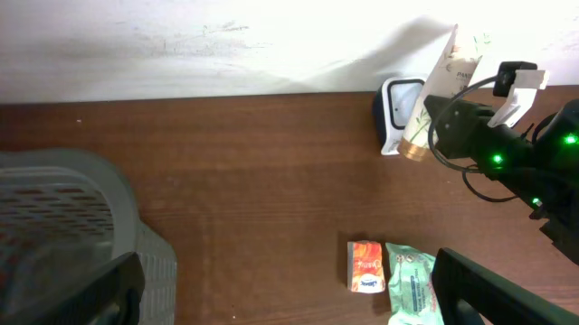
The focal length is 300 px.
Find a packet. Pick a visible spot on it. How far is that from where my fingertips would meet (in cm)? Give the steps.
Where the fingertips would meet: pixel (287, 266), depth ~ 9.5 cm
Packet: pixel (366, 283), depth ~ 45.6 cm
Ahead = object depth - fingertip depth = 45.6 - 9.5 = 36.1 cm
Right of the fingertips ~ 12.0 cm
Down from the fingertips ~ 15.3 cm
Distance = sqrt(ahead**2 + right**2 + down**2) = sqrt(36.1**2 + 12.0**2 + 15.3**2) = 41.0 cm
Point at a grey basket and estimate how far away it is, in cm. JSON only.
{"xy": [71, 224], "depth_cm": 39.5}
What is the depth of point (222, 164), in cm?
53.8
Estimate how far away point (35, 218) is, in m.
0.357
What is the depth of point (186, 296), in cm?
45.8
